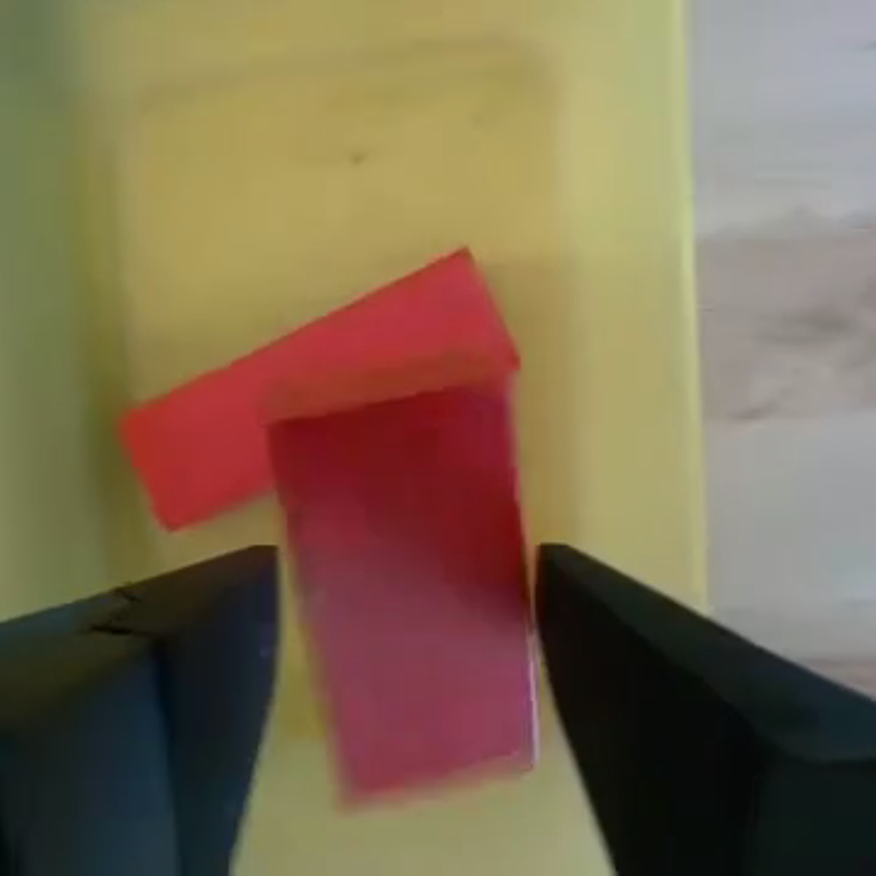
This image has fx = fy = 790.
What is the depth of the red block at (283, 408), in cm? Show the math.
True span ~ 8.8 cm
Edges: (142, 477), (493, 307)
Span in pixels = sqrt((493 - 142)**2 + (477 - 307)**2) = 390 px
Depth = focal length * true span / span in pixels = 790 * 8.8 / 390 = 17.8 cm
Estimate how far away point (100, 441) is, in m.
0.190
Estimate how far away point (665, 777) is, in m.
0.072
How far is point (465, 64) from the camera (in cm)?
18.2
